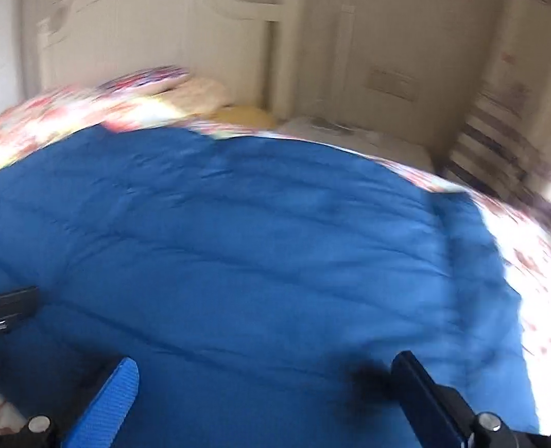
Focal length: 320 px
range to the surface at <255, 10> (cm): 97
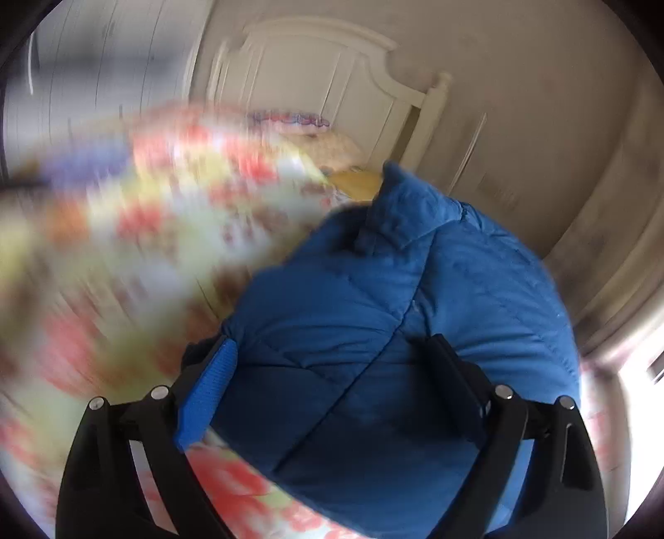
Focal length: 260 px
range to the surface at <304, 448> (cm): 8
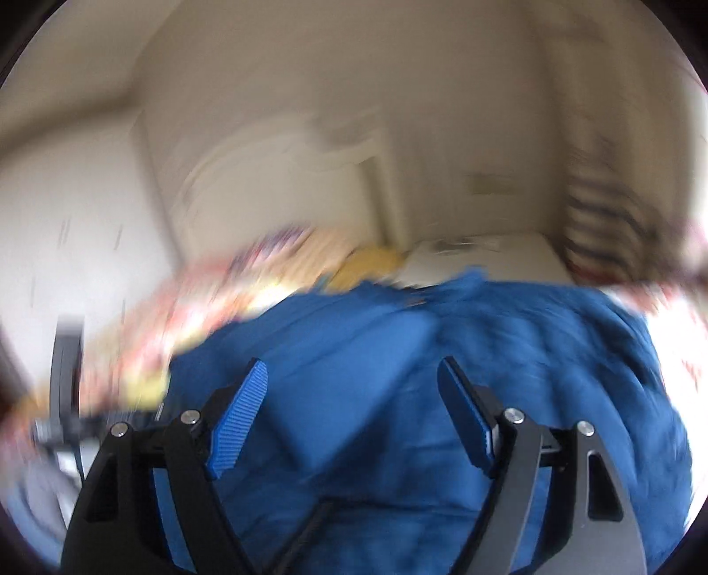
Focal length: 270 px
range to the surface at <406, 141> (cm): 88
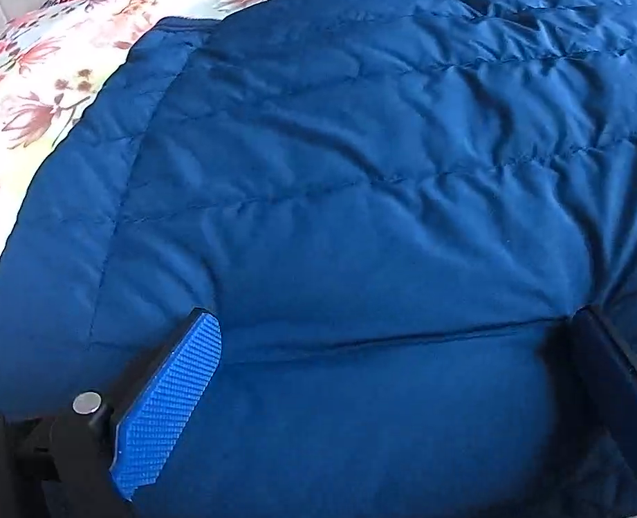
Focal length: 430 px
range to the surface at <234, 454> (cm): 10
